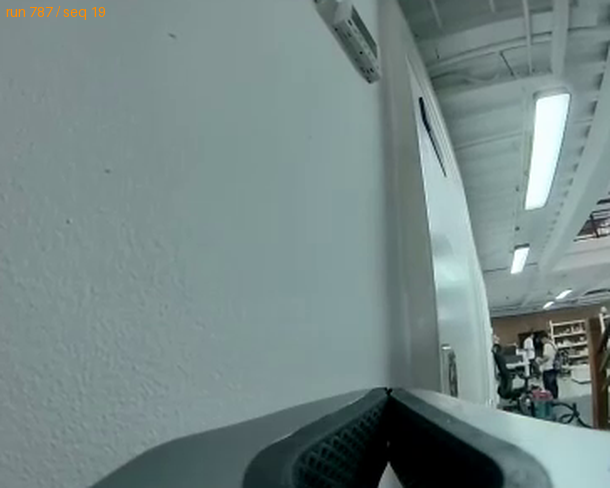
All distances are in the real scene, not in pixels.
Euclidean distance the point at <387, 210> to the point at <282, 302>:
18 cm
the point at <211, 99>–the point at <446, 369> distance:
41 cm
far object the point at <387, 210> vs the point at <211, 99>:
The point at <387, 210>
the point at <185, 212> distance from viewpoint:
9 cm
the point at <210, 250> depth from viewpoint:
10 cm
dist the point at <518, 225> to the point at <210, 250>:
375 cm
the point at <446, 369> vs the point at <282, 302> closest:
The point at <282, 302>
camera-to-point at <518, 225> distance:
257 cm
